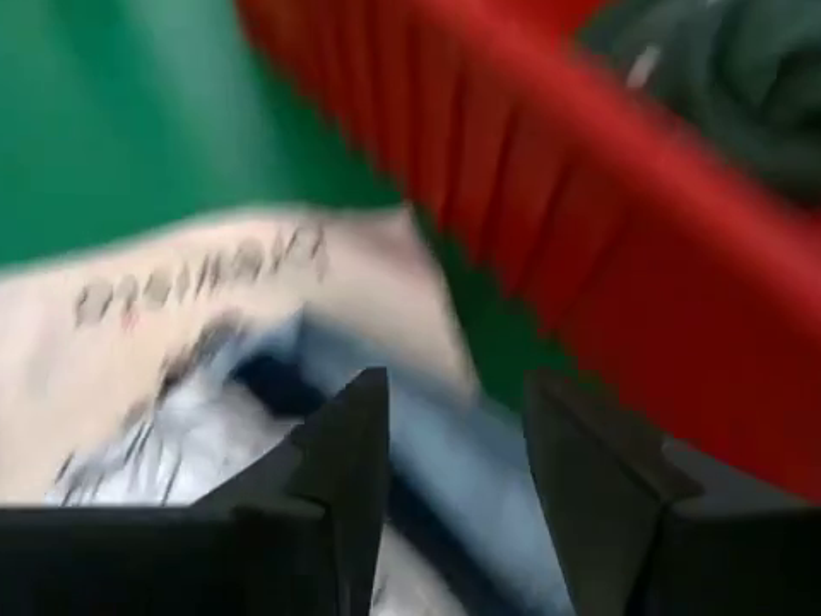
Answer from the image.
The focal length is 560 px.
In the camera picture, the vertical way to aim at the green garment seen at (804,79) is up.
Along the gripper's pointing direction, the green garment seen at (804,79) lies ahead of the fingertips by 22 centimetres.
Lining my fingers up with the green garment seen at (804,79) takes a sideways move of 20 centimetres to the right.
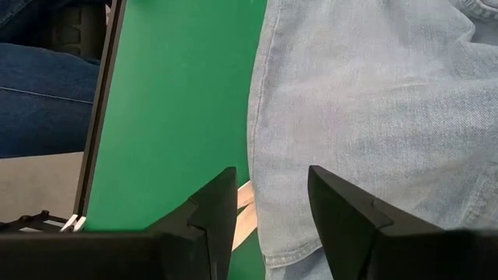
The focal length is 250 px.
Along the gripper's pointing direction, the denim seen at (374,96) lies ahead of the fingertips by 18 centimetres.
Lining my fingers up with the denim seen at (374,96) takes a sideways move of 13 centimetres to the right.
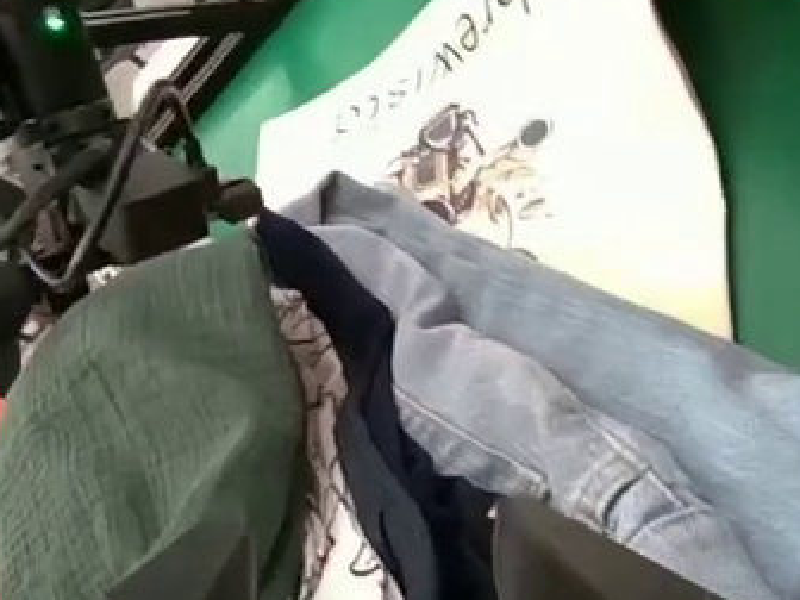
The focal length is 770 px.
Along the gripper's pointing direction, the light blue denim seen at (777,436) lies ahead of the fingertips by 8 centimetres.
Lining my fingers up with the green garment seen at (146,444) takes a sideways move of 7 centimetres to the left.
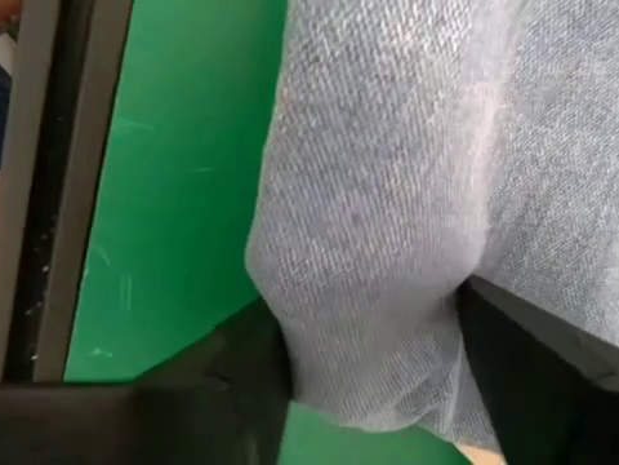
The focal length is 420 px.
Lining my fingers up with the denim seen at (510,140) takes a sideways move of 3 centimetres to the right.
